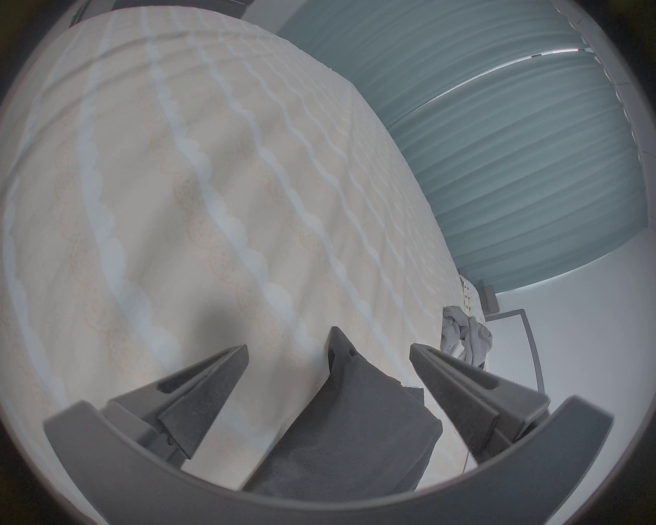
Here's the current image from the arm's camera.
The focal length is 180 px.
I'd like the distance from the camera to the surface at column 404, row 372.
21.7 cm.
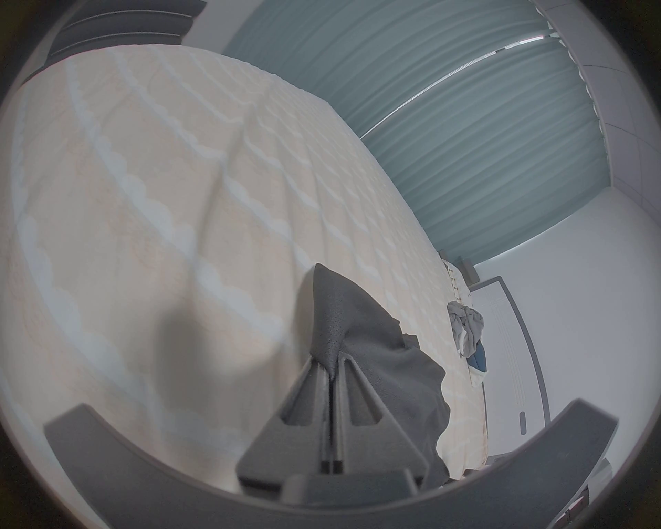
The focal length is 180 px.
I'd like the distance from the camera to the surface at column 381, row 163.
132.5 cm.
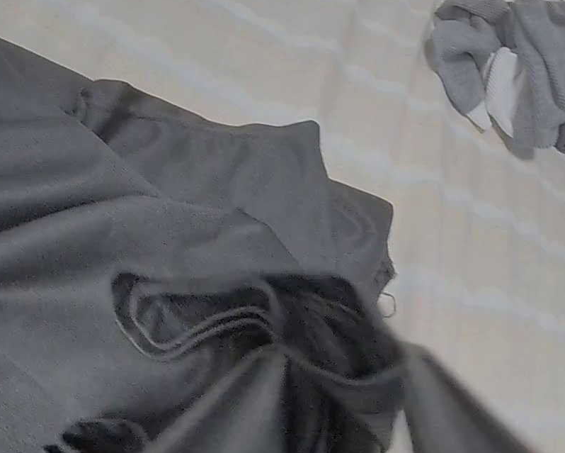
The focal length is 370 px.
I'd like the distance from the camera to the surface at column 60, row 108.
15.6 cm.
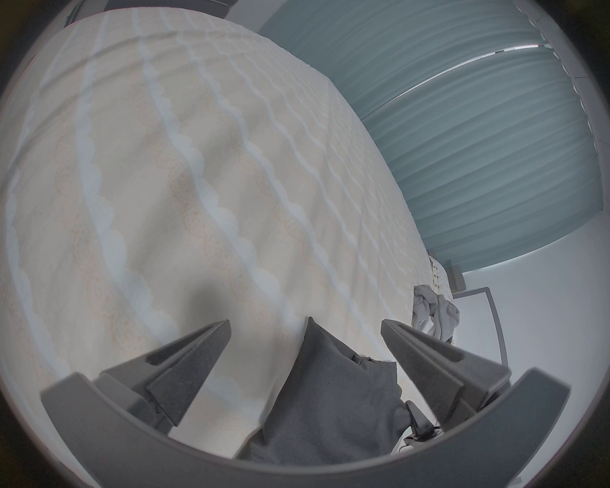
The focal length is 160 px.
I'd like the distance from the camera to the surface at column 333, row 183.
25.7 cm.
